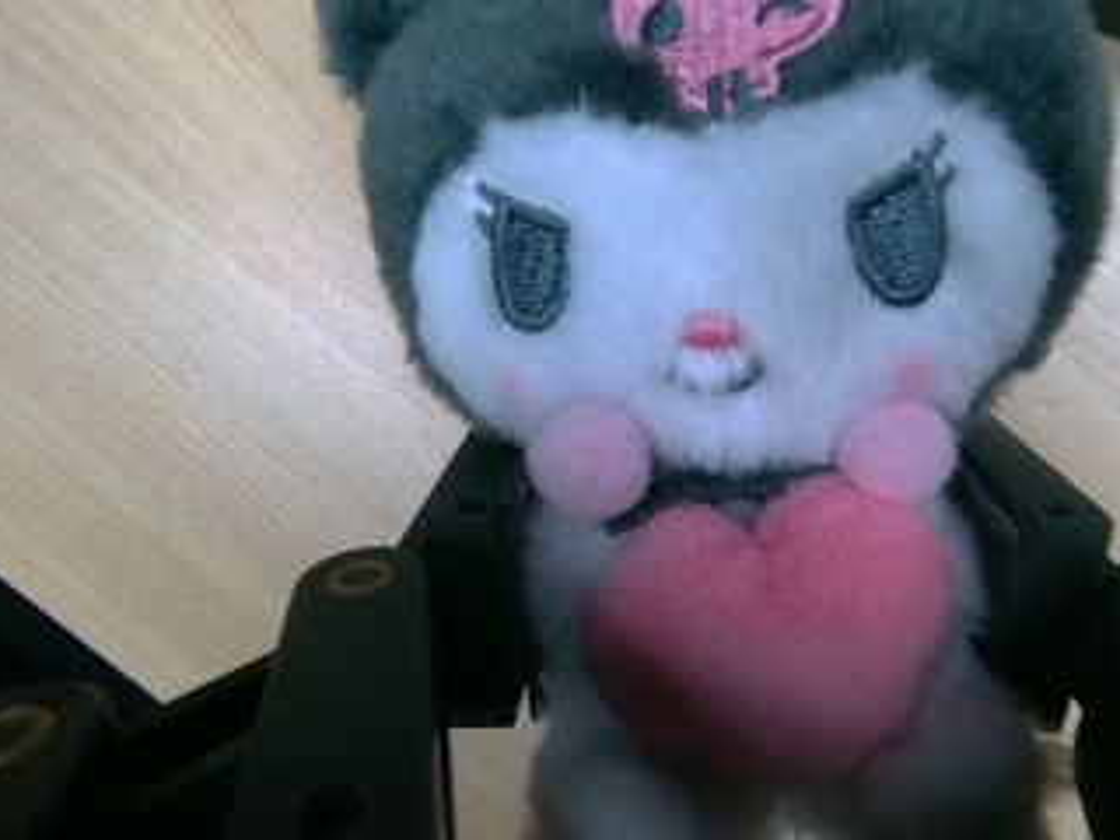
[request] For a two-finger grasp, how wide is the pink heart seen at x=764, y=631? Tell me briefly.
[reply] I'd say 2.8 centimeters.
